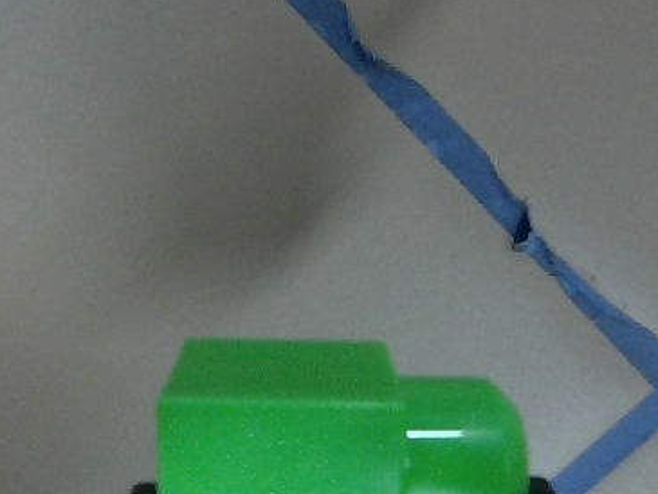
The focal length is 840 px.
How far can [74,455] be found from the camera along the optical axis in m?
0.234

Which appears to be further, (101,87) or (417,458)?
(101,87)

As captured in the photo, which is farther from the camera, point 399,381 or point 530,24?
point 530,24

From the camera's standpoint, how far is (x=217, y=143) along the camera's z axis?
0.718 ft

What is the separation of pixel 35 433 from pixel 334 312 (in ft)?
0.298

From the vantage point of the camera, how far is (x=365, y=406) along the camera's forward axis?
0.408 ft

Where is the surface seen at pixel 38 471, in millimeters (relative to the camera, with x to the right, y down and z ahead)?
(-82, 64, 235)

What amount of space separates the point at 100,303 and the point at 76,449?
0.043 meters

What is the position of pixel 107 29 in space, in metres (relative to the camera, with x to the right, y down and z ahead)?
(-0.057, -0.056, 0.212)

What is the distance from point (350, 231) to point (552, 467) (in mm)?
88

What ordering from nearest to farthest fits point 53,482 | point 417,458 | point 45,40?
point 417,458, point 45,40, point 53,482

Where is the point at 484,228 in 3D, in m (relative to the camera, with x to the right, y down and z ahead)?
(0.041, -0.005, 0.227)

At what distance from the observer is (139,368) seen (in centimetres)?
23.0

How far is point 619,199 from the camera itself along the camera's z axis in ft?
0.744

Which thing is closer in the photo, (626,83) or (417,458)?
(417,458)

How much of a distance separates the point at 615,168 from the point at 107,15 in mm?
138

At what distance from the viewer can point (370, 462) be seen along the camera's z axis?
12.5 cm

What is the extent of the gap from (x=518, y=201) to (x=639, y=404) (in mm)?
67

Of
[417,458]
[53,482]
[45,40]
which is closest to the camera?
[417,458]

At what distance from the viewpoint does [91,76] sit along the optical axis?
21.4cm

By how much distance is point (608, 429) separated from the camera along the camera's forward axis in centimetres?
24.0

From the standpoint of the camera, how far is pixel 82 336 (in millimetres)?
227

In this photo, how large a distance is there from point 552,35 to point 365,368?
0.399ft
